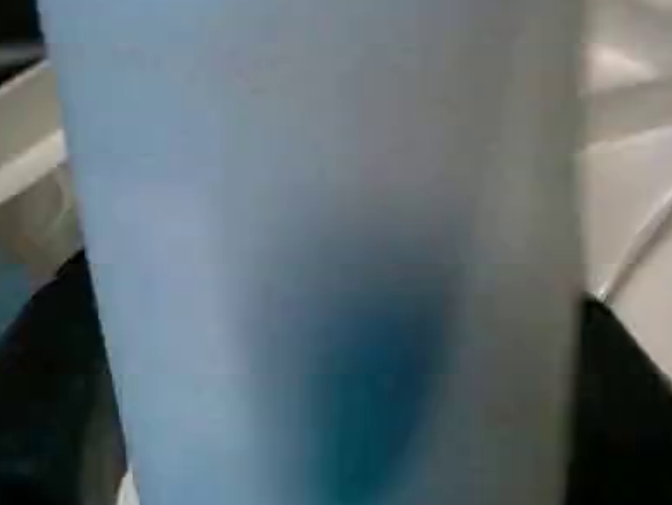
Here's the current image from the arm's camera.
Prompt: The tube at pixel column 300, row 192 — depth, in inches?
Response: It's roughly 2.0 in from the lens.

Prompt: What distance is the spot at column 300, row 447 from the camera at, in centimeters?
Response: Approximately 6.1 cm.

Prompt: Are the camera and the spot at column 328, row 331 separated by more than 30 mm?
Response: yep

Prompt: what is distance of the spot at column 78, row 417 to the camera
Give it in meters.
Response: Somewhere near 0.065 m.

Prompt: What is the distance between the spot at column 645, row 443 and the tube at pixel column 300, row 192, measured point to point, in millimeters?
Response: Around 42 mm, point to point.

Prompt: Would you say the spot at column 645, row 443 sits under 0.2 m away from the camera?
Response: yep

